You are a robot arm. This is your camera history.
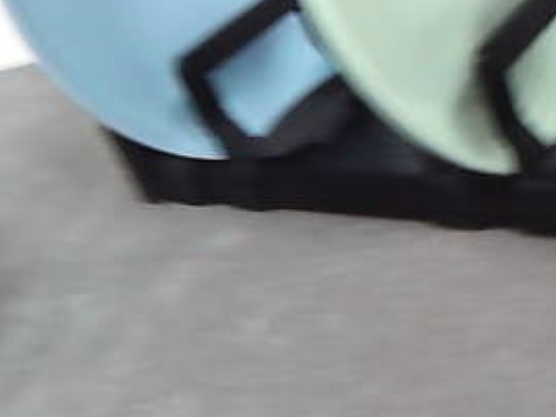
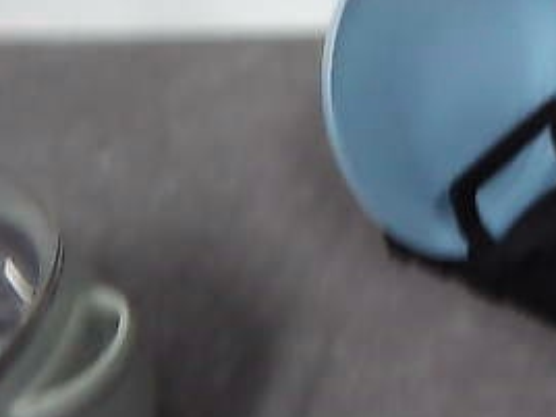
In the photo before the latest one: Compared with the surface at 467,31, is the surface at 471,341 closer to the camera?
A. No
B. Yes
B
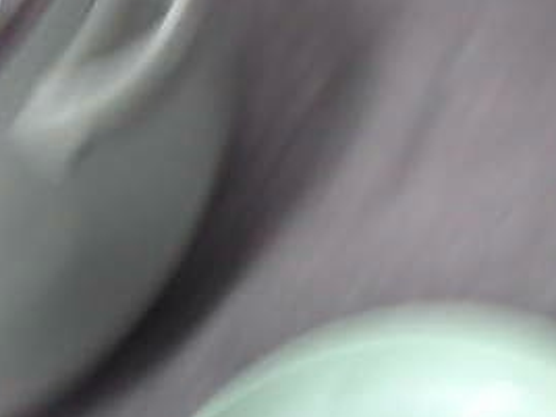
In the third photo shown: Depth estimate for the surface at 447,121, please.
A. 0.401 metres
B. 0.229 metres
A
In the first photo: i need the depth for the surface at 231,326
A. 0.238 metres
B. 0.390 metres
B
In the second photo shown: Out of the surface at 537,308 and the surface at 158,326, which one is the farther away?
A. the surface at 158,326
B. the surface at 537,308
A
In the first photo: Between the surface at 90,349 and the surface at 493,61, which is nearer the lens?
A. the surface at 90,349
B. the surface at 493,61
B
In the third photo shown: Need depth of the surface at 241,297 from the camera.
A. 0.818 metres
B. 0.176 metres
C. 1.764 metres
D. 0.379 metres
D
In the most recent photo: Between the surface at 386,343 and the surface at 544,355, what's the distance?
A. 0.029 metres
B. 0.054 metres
B
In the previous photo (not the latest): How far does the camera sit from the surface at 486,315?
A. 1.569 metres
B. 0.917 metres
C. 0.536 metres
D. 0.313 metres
C
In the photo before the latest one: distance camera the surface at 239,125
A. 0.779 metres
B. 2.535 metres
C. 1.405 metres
A
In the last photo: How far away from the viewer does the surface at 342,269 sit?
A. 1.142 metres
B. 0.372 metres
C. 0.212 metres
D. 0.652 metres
B
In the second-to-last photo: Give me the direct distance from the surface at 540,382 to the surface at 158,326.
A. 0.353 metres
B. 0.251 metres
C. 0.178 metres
B
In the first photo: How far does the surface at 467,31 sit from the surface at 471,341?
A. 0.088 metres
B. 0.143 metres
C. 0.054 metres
B
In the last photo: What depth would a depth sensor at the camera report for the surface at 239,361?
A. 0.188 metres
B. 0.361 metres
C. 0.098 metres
B
